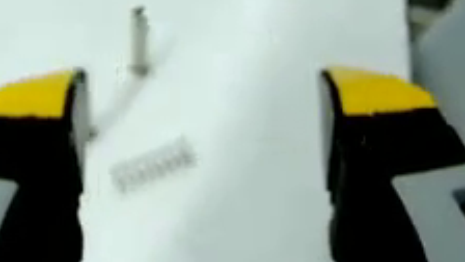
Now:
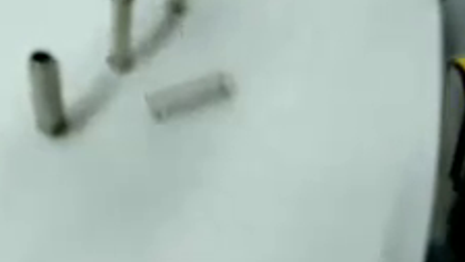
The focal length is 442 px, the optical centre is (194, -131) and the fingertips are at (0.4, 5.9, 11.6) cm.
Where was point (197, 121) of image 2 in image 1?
[159, 191]
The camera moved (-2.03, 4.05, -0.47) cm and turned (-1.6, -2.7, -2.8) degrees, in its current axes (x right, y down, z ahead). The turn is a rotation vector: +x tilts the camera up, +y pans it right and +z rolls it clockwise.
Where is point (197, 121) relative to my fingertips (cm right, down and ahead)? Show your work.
In image 1: (159, 191)
Lens distortion: too large to triangulate
Depth by eye: about 22.3 cm
Right of the camera: about 0.2 cm
Down from the camera: about 14.3 cm
From the fingertips = (right, down, depth) - fingertips = (0.2, 14.3, 22.3) - (0.4, 5.9, 11.6) = (-0.2, 8.4, 10.7) cm
Between the fingers? no
